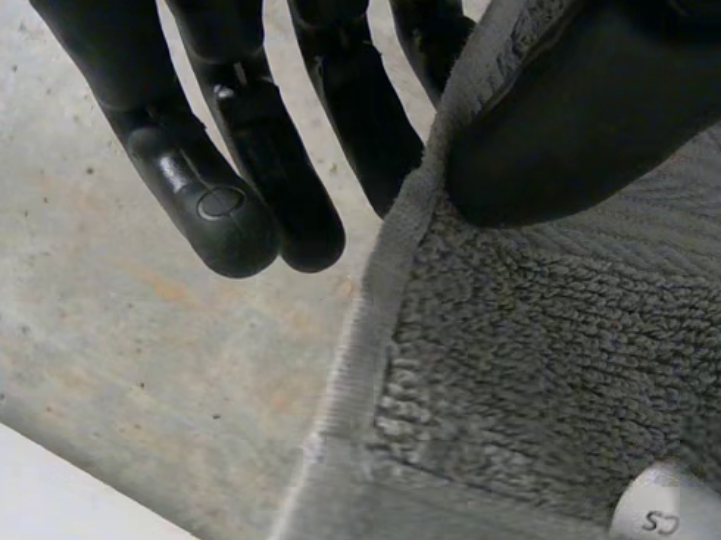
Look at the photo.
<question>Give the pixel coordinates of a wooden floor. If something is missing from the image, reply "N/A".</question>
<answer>N/A</answer>
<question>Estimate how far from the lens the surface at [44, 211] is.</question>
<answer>Depth: 687 millimeters.</answer>
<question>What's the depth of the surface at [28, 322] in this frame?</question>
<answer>That's 681 millimeters.</answer>
